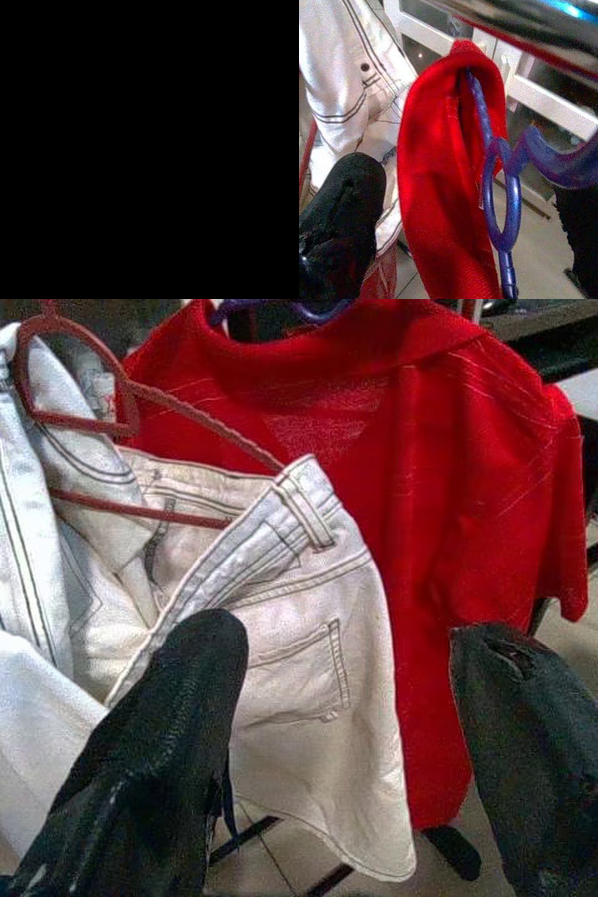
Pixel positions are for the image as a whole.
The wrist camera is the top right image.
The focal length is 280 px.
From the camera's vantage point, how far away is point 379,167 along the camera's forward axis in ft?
0.316

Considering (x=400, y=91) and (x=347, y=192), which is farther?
(x=400, y=91)

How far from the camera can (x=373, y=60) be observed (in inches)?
10.53

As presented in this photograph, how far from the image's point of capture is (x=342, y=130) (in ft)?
0.854

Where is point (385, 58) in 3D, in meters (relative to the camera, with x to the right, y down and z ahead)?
(-0.063, -0.090, 0.280)

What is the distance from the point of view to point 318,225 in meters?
0.065

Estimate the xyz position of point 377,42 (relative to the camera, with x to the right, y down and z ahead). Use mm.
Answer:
(-68, -104, 272)

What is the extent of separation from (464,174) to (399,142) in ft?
0.131

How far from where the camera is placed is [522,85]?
2.241ft

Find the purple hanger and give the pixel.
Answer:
(504, 210)

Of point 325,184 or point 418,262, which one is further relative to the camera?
point 418,262

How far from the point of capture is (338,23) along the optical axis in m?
0.227

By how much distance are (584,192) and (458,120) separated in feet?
0.314

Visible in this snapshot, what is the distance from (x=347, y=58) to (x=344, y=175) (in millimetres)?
189

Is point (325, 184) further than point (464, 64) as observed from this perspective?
No

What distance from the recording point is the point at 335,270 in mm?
63

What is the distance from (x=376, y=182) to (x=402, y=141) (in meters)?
0.068

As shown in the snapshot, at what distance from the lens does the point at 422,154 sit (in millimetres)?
158
